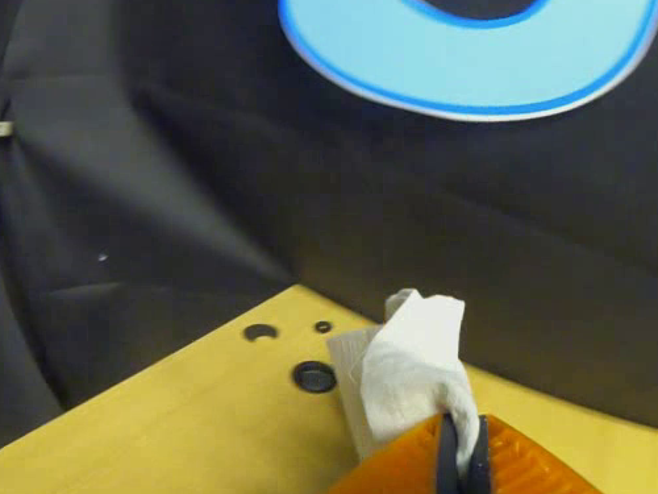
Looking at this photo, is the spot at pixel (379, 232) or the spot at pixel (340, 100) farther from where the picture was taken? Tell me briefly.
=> My answer is the spot at pixel (379, 232).
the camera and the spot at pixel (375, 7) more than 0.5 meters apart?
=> Nope.
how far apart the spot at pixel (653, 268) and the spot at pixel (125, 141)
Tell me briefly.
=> Roughly 0.651 meters in a straight line.
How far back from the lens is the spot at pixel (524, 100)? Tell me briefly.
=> 0.230 meters, roughly.
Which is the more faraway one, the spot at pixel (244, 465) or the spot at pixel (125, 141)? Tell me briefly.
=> The spot at pixel (125, 141) is the farther one.
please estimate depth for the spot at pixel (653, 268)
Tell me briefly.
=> It's about 0.233 meters away.
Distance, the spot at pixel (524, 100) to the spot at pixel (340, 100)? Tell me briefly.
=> About 0.155 meters apart.
